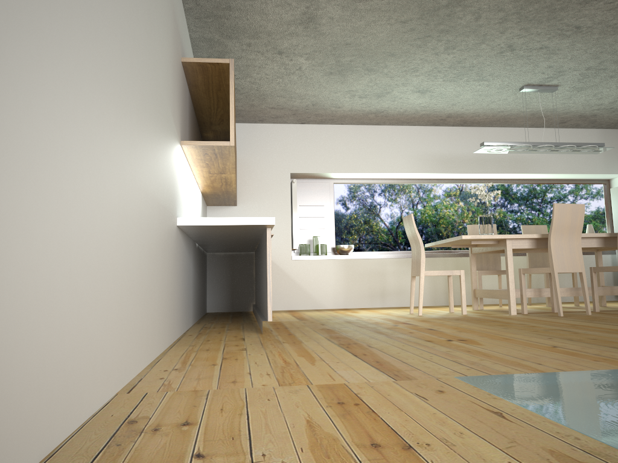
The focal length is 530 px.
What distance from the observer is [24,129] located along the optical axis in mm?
1039

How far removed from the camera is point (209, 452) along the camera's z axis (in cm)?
115

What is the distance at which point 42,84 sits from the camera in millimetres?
1138

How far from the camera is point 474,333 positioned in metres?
3.49

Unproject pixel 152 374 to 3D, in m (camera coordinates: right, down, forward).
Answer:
(-0.63, 0.64, 2.16)

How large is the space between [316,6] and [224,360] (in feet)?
9.25

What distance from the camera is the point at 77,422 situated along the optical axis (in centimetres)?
137

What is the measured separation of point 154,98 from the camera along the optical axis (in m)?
2.66

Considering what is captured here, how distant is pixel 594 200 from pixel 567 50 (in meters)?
3.80

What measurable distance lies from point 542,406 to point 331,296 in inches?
215

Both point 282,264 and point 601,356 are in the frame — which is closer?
point 601,356

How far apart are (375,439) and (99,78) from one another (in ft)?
4.16

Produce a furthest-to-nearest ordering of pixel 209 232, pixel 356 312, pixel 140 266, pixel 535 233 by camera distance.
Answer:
pixel 535 233
pixel 356 312
pixel 209 232
pixel 140 266

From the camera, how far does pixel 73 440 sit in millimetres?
1258

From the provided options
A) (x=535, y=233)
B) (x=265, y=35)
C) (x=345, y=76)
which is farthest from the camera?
(x=535, y=233)

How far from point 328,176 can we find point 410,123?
51.8 inches

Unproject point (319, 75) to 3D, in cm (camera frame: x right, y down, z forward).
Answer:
(11, -143, 547)

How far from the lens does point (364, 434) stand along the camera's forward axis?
125cm

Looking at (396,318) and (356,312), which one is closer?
(396,318)

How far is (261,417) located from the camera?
56.4 inches

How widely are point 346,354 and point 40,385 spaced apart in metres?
1.70

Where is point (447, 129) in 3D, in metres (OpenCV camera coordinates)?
(1.92, -1.19, 7.41)

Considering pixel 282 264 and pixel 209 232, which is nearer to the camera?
pixel 209 232
